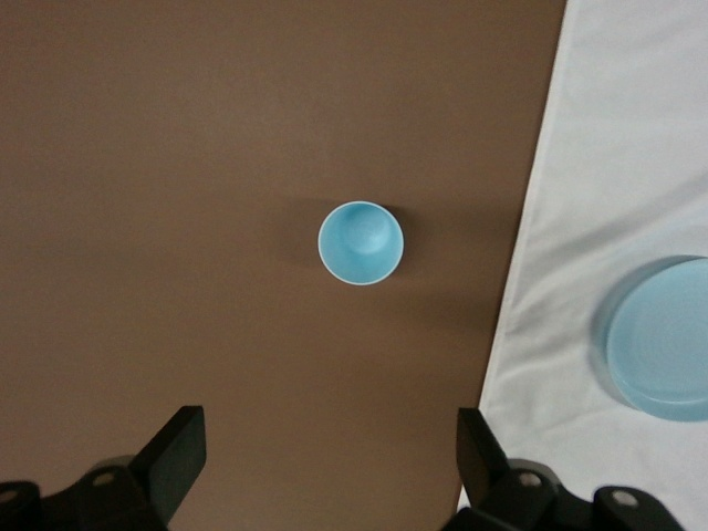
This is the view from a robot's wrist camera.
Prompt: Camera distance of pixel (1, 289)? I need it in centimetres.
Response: 50.9

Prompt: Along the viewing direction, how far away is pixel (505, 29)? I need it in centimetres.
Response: 40.8

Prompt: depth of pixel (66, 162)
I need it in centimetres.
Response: 46.9

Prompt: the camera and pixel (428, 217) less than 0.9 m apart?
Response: Yes.

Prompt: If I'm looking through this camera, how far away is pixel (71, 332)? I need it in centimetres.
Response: 51.7

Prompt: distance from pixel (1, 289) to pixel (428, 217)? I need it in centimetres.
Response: 51.1

